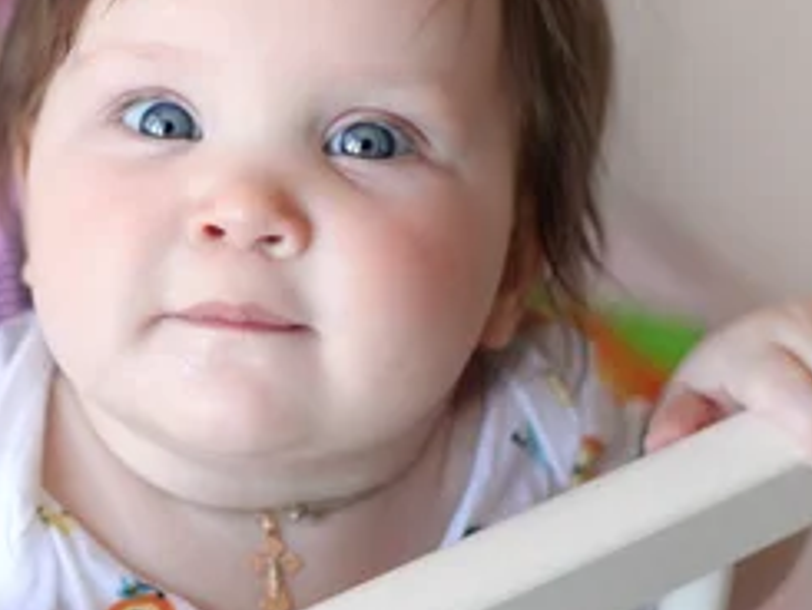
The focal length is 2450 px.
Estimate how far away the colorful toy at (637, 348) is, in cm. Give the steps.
Edges: (587, 332), (703, 332)
True size ~ 6.1 cm
Apparent size = 703 - 587 = 116 px
Depth = focal length * true size / apparent size = 2450 * 6.1 / 116 = 128.8 cm
